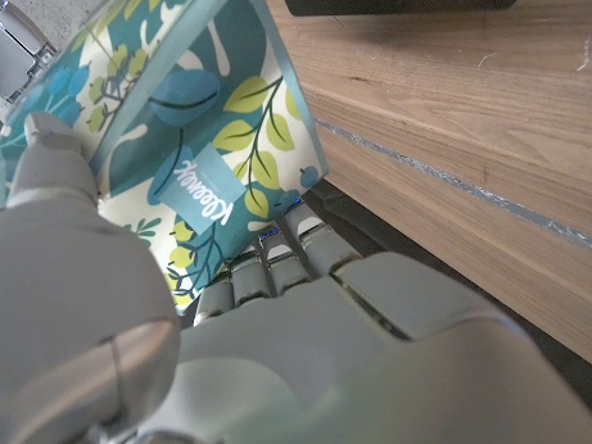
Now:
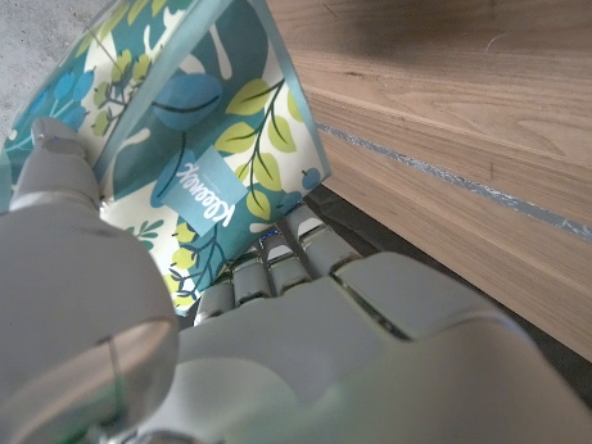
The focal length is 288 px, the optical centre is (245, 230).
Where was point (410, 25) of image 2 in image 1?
[411, 38]
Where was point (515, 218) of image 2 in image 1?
[507, 218]
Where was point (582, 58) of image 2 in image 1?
[561, 79]
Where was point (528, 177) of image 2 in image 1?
[517, 181]
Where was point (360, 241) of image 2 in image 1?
[361, 238]
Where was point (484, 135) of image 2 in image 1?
[478, 141]
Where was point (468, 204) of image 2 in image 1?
[464, 204]
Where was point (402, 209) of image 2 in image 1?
[403, 207]
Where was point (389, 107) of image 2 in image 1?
[391, 111]
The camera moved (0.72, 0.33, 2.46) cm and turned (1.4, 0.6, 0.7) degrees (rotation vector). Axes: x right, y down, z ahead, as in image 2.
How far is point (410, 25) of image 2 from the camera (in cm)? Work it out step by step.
Match in image 1: (411, 38)
Lens distortion: small, but non-square pixels can throw off triangulation
Depth by eye ≈ 24.1 cm
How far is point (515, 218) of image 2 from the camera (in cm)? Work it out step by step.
Match in image 1: (507, 218)
Lens distortion: small
Without the rotation = (507, 218) rotated by (-1.4, -0.6, -0.7) degrees = (501, 222)
Shift in x = 501 − 515 = -14 px
Pixels from centre = 501 − 245 = 256 px
Depth = (focal length × move right − pixels from centre × move ahead) / shift = (288 × 0.72 − 256 × 2.46) / (-14) = (207.36 − 629.76) / (-14) = -422.4 / (-14) = 30.2 cm
